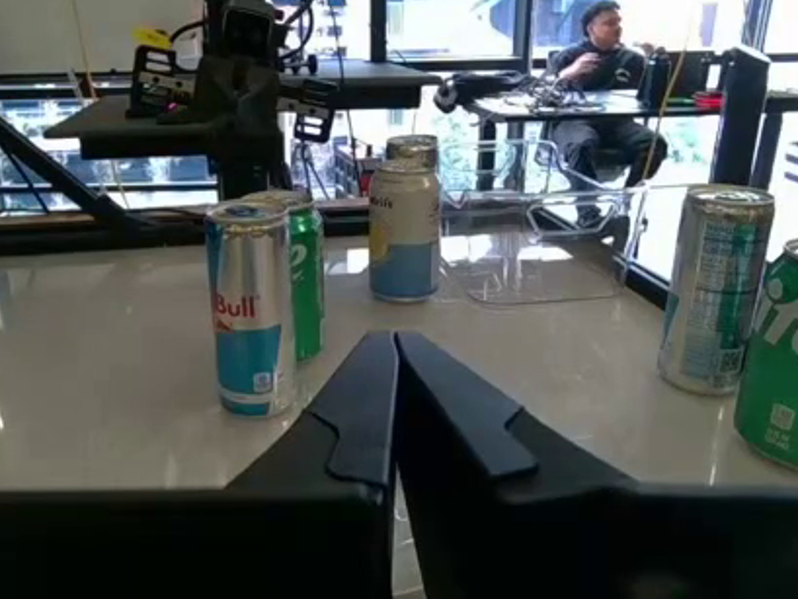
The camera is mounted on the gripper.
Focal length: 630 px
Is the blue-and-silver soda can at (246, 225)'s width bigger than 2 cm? Yes.
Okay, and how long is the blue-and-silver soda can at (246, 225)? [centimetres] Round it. 14
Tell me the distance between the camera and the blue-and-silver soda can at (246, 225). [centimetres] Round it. 37
